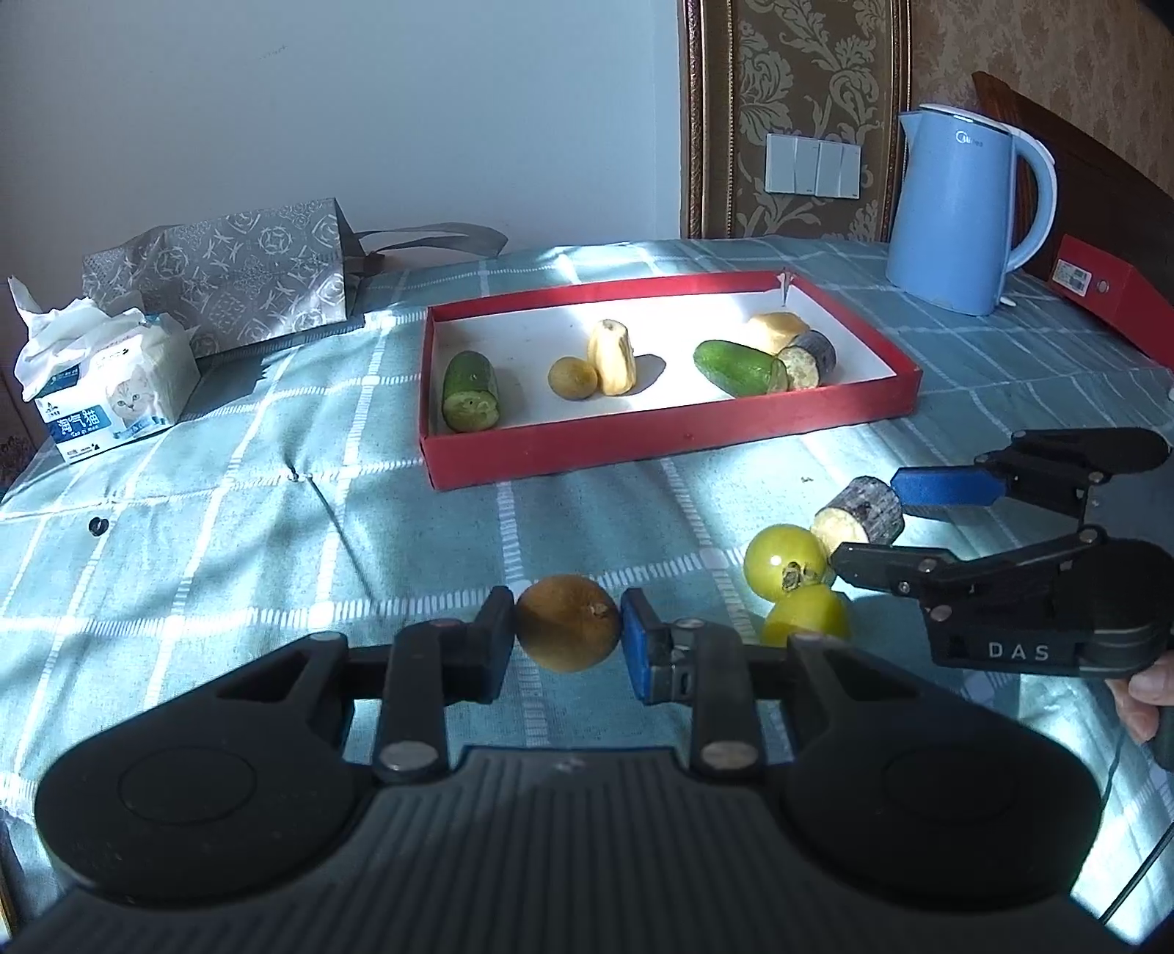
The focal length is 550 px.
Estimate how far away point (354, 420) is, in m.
0.34
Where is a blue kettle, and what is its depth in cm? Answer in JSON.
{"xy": [952, 253], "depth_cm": 45.7}
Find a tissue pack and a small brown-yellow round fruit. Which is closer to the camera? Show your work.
Tissue pack: at (124, 392), depth ≈ 31.4 cm
Small brown-yellow round fruit: at (569, 621), depth ≈ 13.9 cm
Depths: 13.9 < 31.4
Answer: small brown-yellow round fruit
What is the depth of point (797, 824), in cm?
4.6
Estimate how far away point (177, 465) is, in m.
0.31
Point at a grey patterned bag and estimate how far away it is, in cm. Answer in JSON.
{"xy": [242, 279], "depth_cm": 42.2}
